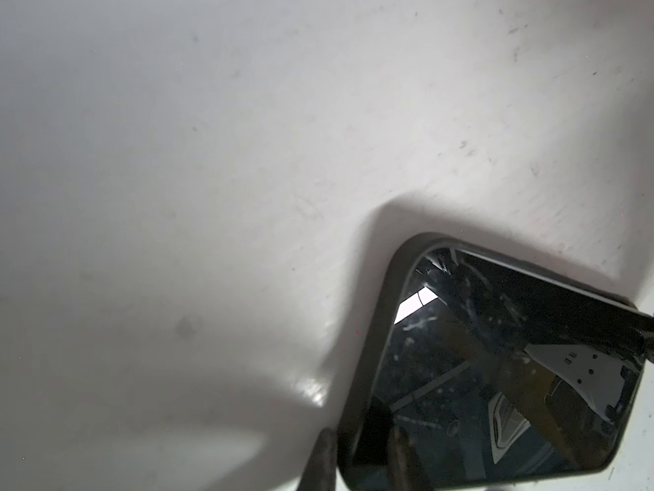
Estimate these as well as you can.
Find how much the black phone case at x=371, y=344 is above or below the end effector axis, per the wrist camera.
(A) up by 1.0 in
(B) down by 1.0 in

A

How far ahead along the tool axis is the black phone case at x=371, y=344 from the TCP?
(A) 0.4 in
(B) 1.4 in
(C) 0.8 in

A

